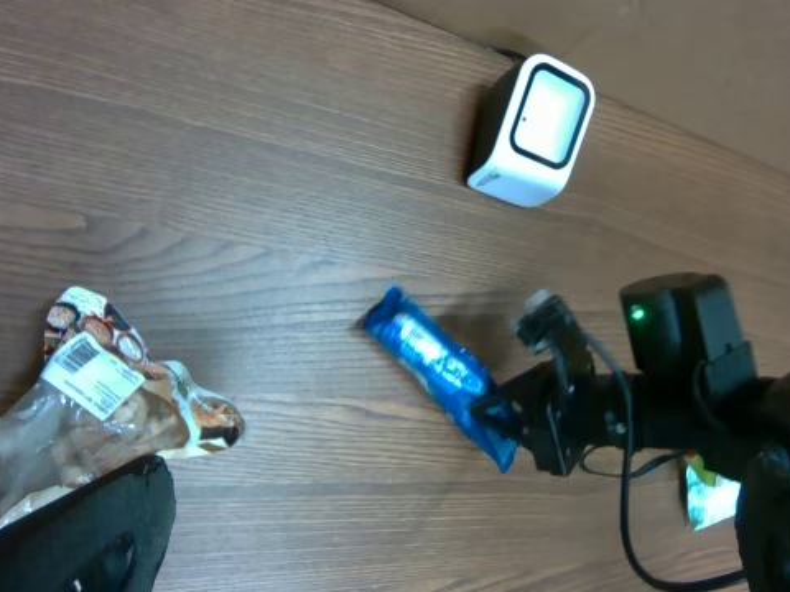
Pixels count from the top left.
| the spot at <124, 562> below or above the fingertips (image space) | below |
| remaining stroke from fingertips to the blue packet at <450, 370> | 13 in |
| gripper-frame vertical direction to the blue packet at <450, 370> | down |
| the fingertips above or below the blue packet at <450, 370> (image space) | below |
